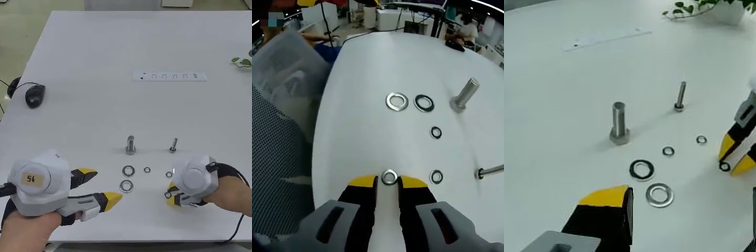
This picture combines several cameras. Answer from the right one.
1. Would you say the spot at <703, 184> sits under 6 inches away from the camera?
No.
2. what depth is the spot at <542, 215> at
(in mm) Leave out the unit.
243
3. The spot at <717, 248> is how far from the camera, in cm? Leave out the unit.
21.4
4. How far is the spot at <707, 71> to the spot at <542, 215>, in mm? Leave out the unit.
469
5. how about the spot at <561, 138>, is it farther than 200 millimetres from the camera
Yes.
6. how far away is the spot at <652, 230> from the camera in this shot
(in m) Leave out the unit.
0.236
